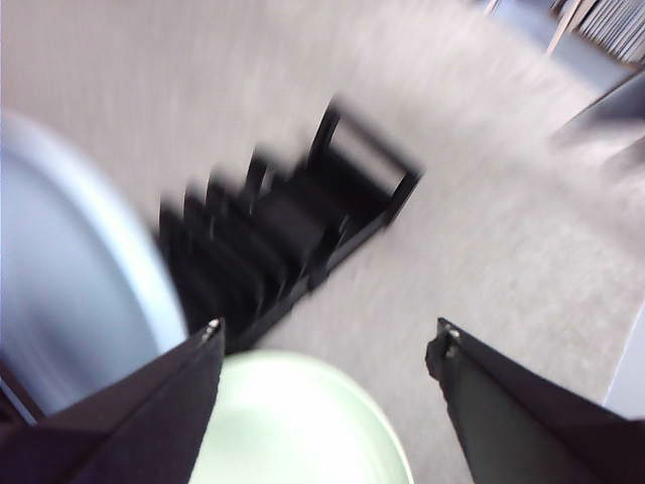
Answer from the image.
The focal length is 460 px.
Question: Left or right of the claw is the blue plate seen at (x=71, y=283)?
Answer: Left.

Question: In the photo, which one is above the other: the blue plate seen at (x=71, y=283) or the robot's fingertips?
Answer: The blue plate seen at (x=71, y=283).

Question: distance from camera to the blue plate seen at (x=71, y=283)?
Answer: 0.264 m.

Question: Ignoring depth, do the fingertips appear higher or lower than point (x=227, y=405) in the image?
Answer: Higher.

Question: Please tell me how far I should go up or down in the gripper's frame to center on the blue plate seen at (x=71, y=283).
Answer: Down 0.044 m.

